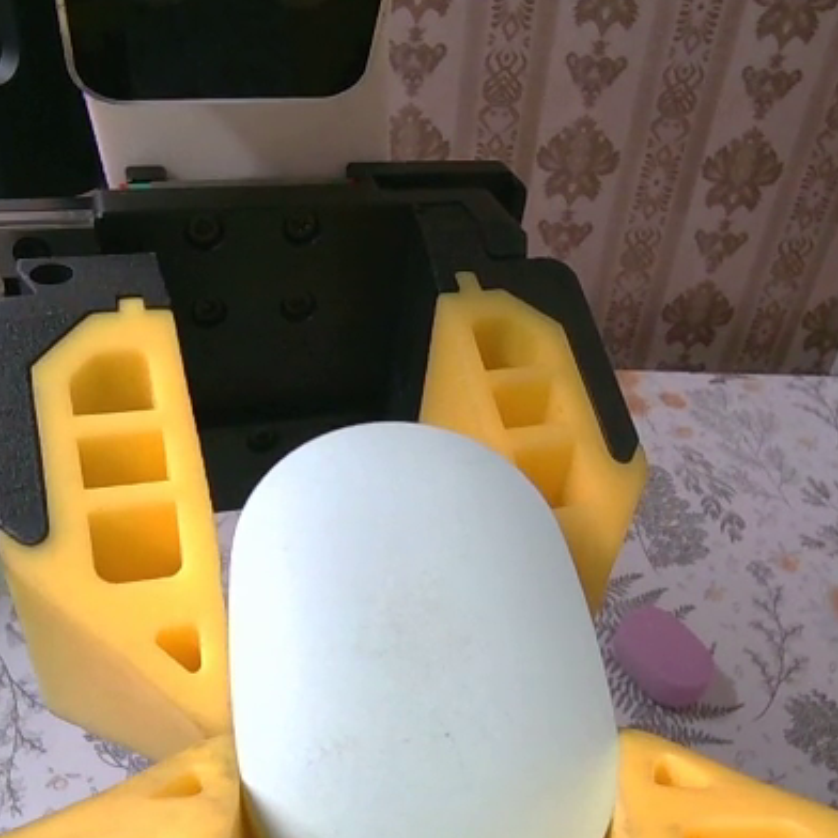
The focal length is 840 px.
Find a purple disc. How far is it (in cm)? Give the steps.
Location: (655, 648)
Edges: (624, 617), (702, 696)
Size in pixels = sqrt((702 - 624)**2 + (696 - 617)**2) = 111 px
Actual size ~ 5.9 cm
Depth = focal length * actual size / size in pixels = 840 * 5.9 / 111 = 44.6 cm
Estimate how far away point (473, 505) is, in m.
0.099
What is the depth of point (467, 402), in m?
0.131
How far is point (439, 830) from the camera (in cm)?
7.7
